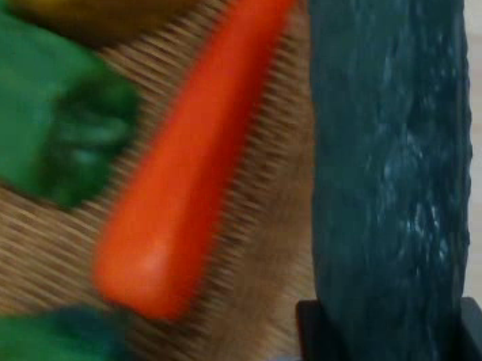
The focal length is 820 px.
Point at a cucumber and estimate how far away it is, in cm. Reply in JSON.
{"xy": [388, 73], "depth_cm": 16.7}
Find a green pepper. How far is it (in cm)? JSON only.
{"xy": [18, 101], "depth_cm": 33.1}
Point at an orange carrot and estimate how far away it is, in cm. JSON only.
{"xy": [163, 225], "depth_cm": 32.7}
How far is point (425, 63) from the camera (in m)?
0.166
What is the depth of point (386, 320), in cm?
17.2
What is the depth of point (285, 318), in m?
0.353
